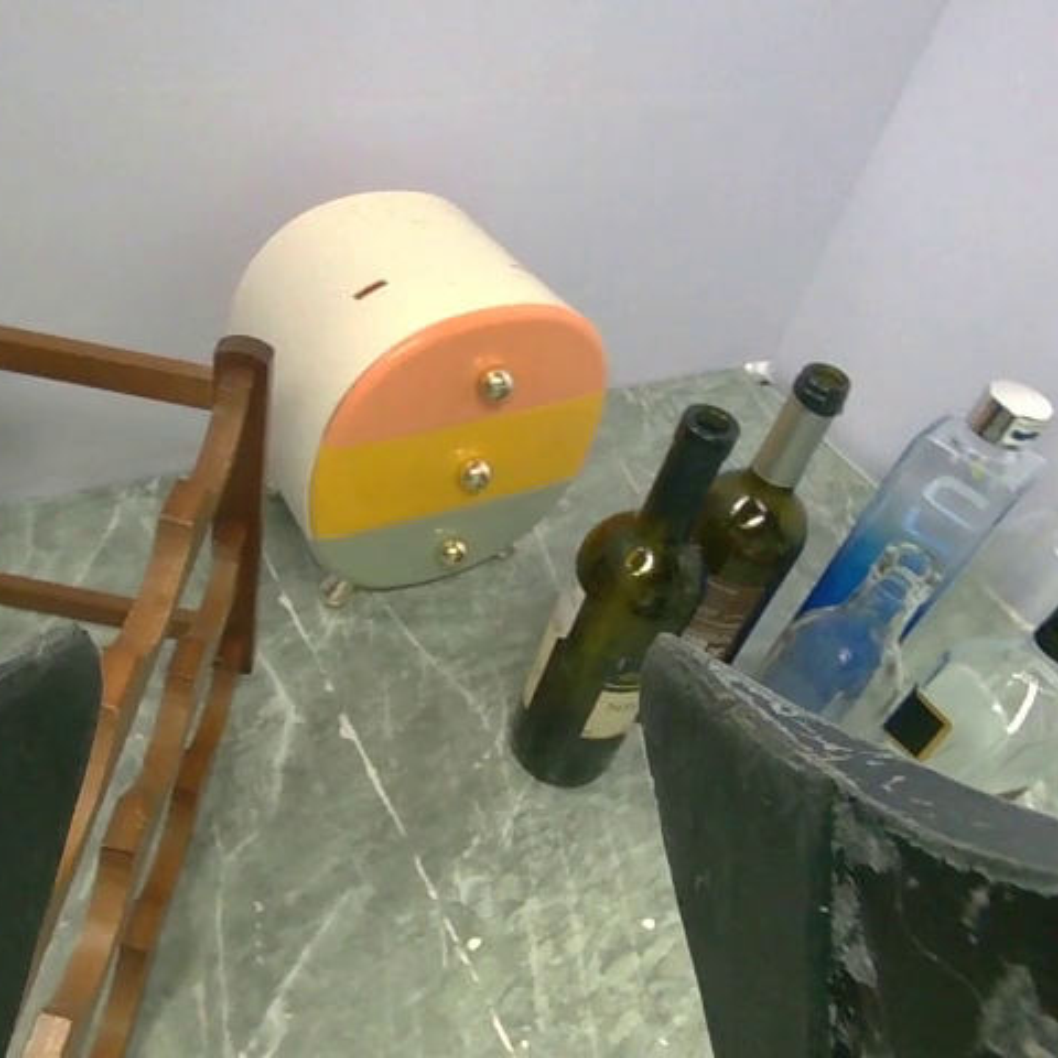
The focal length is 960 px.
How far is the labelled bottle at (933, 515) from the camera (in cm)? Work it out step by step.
Physical size ~ 6.1 cm
Endpoints: (887, 476), (974, 550)
Apparent size = sqrt((974 - 887)**2 + (550 - 476)**2) = 114 px
Depth = focal length * physical size / apparent size = 960 * 6.1 / 114 = 51.4 cm
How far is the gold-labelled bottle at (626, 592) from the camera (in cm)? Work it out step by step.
Physical size ~ 6.8 cm
Endpoints: (576, 571), (688, 618)
Apparent size = sqrt((688 - 576)**2 + (618 - 571)**2) = 121 px
Depth = focal length * physical size / apparent size = 960 * 6.8 / 121 = 54.0 cm
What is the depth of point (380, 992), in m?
0.535
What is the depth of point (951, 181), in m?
0.856
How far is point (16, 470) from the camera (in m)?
0.744
